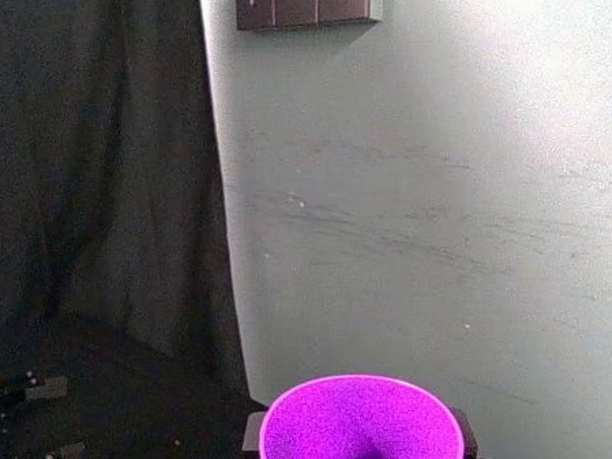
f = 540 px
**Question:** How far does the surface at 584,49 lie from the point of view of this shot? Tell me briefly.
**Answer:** Estimated at 61.8 centimetres.

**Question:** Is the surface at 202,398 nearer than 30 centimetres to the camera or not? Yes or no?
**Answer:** No.

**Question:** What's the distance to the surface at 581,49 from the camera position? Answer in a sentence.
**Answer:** It's 62.0 centimetres away.

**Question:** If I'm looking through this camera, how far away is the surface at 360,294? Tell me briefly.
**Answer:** Maybe 90.6 centimetres.

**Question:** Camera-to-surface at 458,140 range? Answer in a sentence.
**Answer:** It's about 74.0 centimetres away.

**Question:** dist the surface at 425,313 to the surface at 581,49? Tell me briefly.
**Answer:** About 42.6 centimetres.

